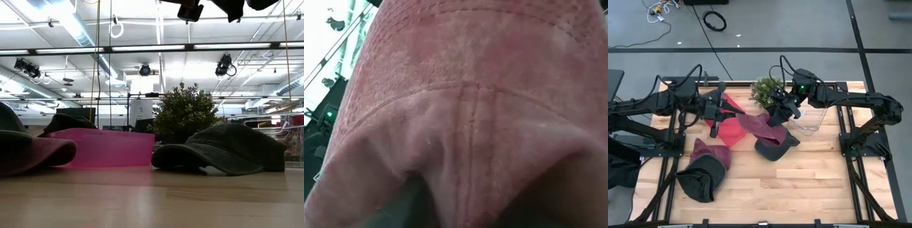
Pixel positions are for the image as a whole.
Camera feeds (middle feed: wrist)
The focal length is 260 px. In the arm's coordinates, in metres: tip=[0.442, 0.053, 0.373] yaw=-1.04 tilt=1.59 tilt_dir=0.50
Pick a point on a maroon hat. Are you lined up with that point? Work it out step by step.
Maroon hat: at (487, 102)
Where the gripper would land if it went straight down: (444, 186)
Error right in the image ~ 0.038 m
Error up in the image ~ -0.021 m (as if seen from straight overhead; perspective puts the point's pixel above the landing spot)
Image right, in the arm's axes = (cos(yaw), sin(yaw)) = (cos(-1.04), sin(-1.04)) = (0.506, -0.862)
Image up, in the arm's axes = (-sin(yaw), cos(yaw)) = (0.862, 0.506)
Move = error right * image right + error up * image up = 0.038 * (0.506, -0.862) + (-0.021) * (0.862, 0.506) = (0.001, -0.043) m
New position = tip + move = (0.442, 0.053) + (0.001, -0.043) = (0.443, 0.010) m
Distance to move = sqrt(0.001**2 + (-0.043)**2) = 0.043 m
Lined up (within 0.02 m)? 0.043 >= 0.02, so no
